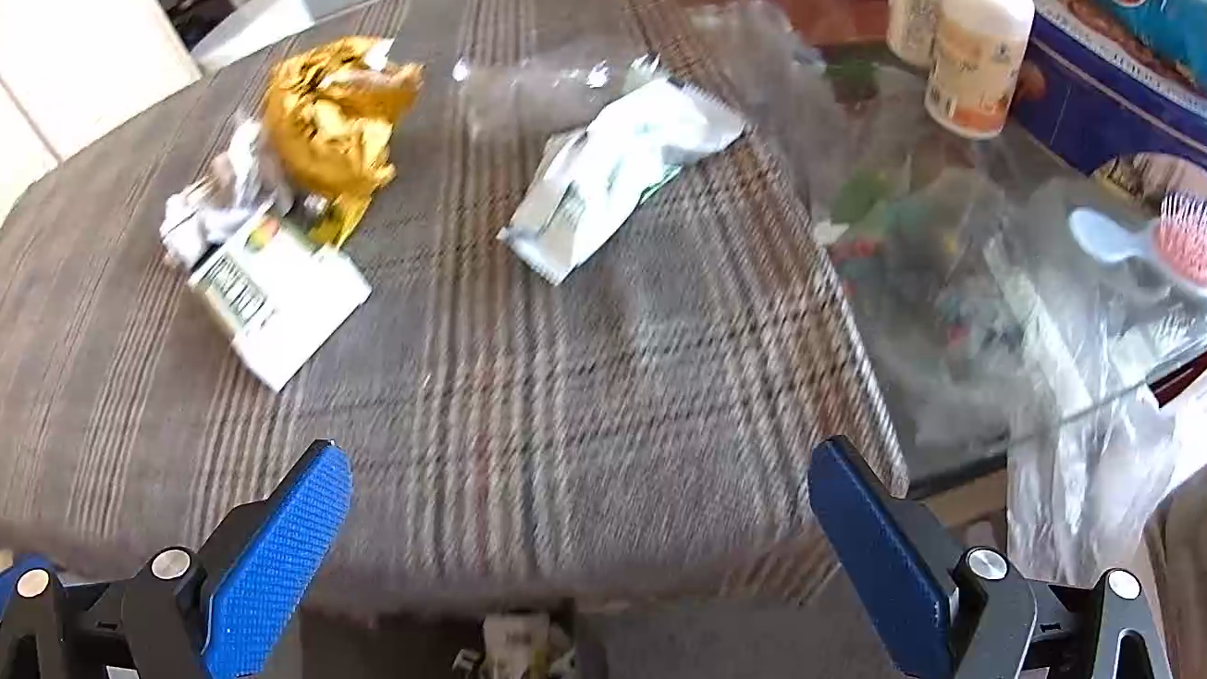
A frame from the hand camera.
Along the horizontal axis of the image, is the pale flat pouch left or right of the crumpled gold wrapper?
Right.
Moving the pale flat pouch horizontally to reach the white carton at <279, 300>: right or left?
Left.
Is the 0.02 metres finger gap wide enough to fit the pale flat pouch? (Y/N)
N.
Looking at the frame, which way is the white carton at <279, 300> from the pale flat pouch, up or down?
Down.
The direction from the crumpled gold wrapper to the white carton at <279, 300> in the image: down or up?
Down.
